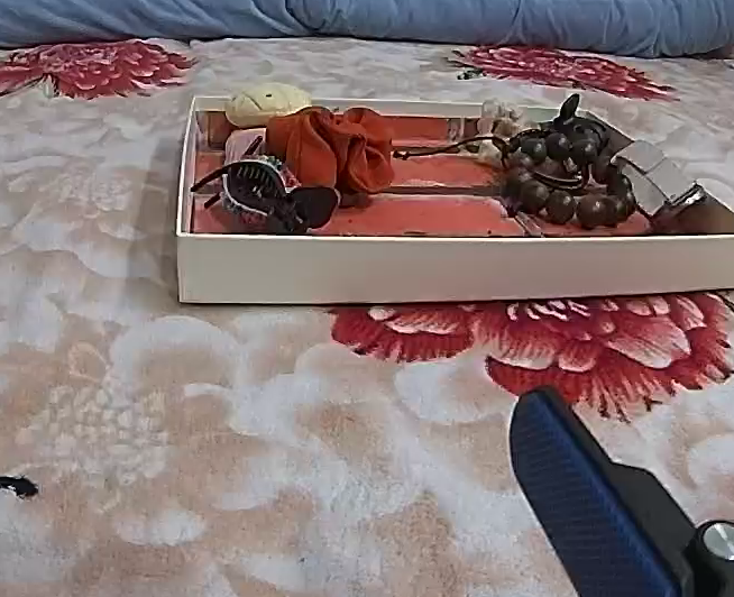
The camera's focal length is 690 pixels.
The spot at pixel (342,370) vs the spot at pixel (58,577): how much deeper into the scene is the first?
10.7 centimeters
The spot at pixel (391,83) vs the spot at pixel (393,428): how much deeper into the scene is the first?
42.0 centimeters
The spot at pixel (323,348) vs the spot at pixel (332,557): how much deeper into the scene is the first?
9.3 centimeters
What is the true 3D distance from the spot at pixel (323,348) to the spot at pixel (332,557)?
11.0 centimeters
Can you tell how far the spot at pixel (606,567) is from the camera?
8.7 centimeters
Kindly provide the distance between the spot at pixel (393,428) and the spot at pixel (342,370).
3.9 centimeters
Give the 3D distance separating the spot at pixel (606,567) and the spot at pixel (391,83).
64.2 centimeters
